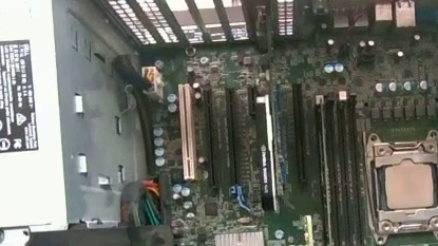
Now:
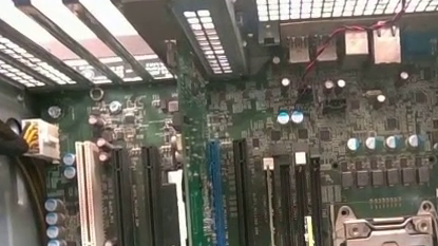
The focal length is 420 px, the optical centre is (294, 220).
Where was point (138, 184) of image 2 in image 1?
[221, 117]
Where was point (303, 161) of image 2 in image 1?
[344, 97]
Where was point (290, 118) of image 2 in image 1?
[334, 68]
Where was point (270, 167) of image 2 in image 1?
[322, 101]
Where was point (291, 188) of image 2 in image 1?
[334, 120]
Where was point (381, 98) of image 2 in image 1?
[400, 54]
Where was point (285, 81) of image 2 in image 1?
[330, 41]
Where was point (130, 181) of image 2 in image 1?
[215, 115]
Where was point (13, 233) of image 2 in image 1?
[135, 148]
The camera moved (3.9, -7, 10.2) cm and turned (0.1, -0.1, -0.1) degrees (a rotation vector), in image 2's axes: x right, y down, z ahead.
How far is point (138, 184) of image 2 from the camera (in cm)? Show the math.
Match in image 1: (221, 117)
Lens distortion: small
Without the rotation = (221, 117) rotated by (-0.1, 0.1, 0.1) degrees = (222, 118)
Shift in x = 222 - 138 = 84 px
Pixels from centre = 222 - 294 = -72 px
Depth = (focal length * move right - pixels from centre * move ahead) / shift = (420 * 3.9 - (-72) * 10.2) / 84 = (1638 - (-734.4)) / 84 = 2372.4 / 84 = 28.2 cm
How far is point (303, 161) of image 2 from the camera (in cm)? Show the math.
Match in image 1: (344, 97)
Lens distortion: small
Without the rotation = (344, 97) rotated by (-0.1, 0.1, 0.1) degrees = (345, 98)
Shift in y = 98 - 161 = -63 px
Pixels from centre = 98 - 220 = -122 px
Depth = (focal length * move down - pixels from centre * move ahead) / shift = (420 * (-7) - (-122) * 10.2) / (-63) = (-2940 - (-1244.4)) / (-63) = -1695.6 / (-63) = 26.9 cm
